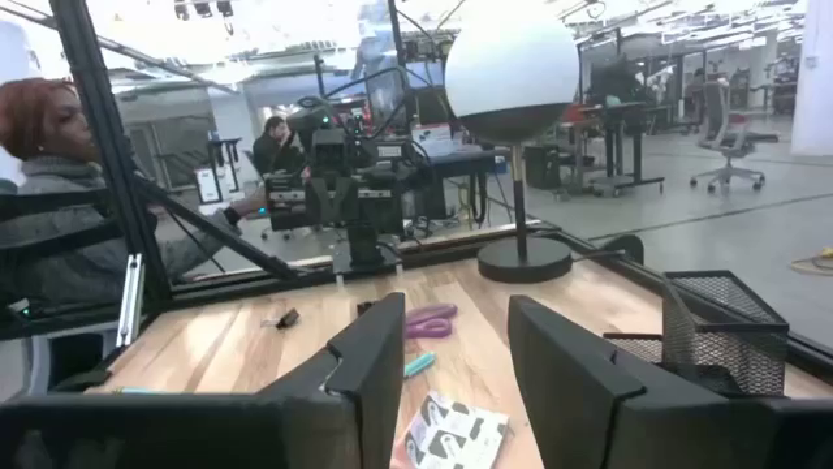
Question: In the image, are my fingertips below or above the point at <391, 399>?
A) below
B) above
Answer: B

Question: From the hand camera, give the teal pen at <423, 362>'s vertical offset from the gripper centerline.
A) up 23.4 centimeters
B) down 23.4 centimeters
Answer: B

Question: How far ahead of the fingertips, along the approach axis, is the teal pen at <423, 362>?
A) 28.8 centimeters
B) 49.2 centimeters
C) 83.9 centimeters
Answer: A

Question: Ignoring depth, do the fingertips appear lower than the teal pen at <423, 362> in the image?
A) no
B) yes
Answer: A

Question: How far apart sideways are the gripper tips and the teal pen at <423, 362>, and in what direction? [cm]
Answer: Left 0.6 centimeters

